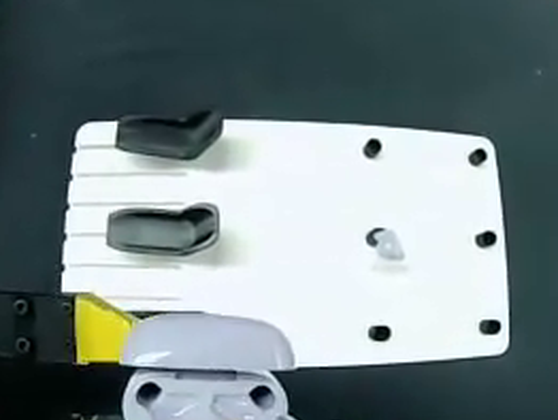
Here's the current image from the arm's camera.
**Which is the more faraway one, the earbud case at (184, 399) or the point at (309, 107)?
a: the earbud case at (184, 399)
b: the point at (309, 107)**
b

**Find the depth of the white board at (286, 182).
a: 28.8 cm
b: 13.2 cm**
a

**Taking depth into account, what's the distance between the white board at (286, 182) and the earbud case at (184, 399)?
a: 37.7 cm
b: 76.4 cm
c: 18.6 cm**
c

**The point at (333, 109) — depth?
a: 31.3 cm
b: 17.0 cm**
a

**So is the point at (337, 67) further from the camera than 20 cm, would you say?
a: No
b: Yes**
b

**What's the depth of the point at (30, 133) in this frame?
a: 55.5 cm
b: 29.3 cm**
b

